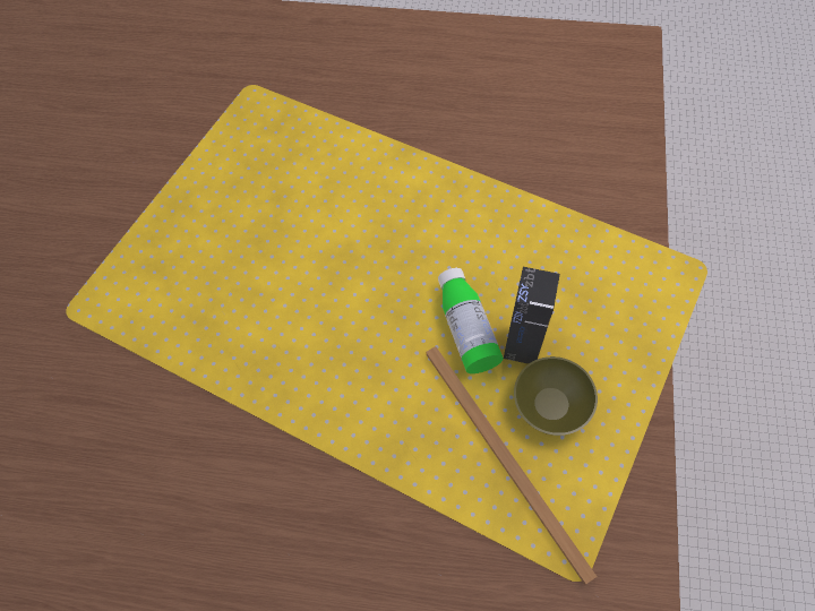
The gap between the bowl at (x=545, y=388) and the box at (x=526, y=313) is 4 mm.
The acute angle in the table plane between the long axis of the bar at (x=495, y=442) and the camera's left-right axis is 58°.
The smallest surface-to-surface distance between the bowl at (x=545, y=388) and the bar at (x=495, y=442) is 33 mm.
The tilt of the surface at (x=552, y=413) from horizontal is 2°.
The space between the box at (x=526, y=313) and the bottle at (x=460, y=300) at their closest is 5 mm.
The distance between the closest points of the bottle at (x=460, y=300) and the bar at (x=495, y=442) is 12 mm.
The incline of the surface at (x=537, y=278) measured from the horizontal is 0°.
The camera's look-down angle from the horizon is 63°.
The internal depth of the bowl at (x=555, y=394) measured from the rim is 28 mm.
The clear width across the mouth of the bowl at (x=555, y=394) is 82 mm.
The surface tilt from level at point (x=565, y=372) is 50°.
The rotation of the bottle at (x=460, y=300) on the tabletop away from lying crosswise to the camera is 73°.
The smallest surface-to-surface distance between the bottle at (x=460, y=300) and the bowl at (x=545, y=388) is 25 mm.
